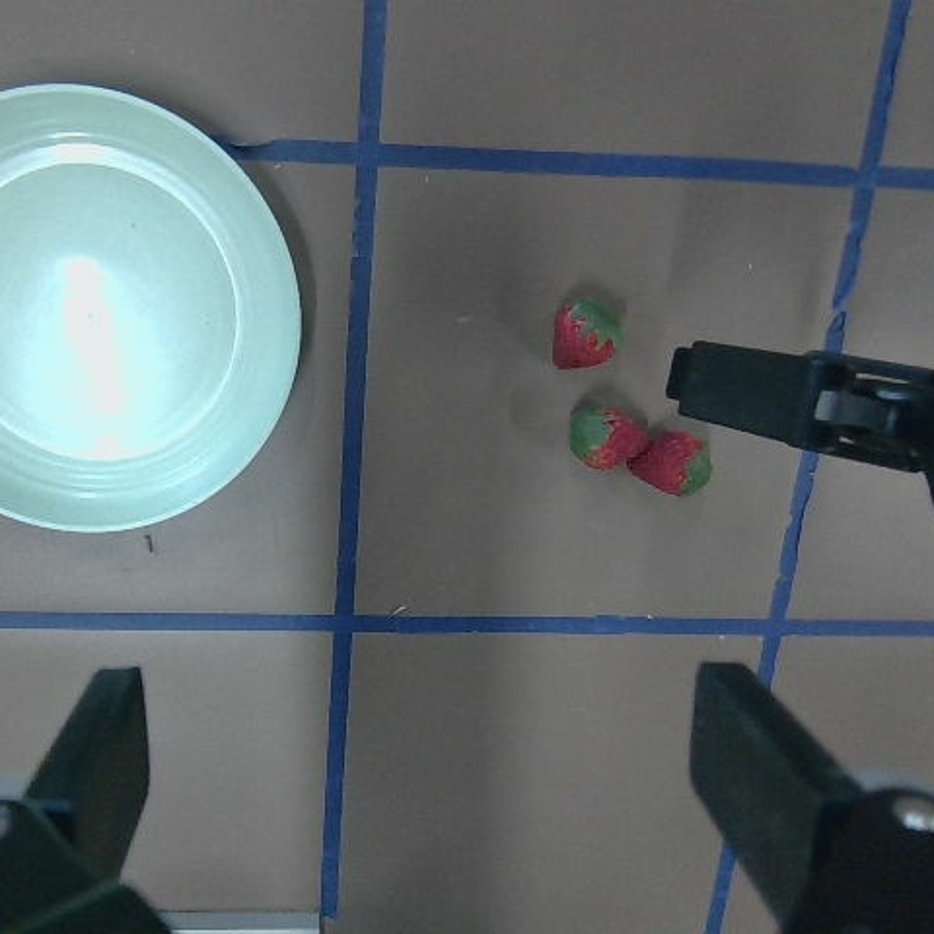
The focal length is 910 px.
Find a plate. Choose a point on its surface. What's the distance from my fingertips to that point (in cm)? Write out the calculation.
Where the fingertips would meet: pixel (417, 685), depth ≈ 15.9 cm
Plate: pixel (78, 320), depth ≈ 42.1 cm
Forward = object depth - fingertip depth = 42.1 - 15.9 = 26.2 cm
Right of the fingertips ≈ -13.8 cm
Down from the fingertips ≈ -10.5 cm
Total distance = √(forward² + right² + down²) = √(26.2² + (-13.8)² + (-10.5)²) = 31.4 cm
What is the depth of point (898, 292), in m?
0.447
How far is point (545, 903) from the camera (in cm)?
54.5
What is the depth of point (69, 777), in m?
0.111
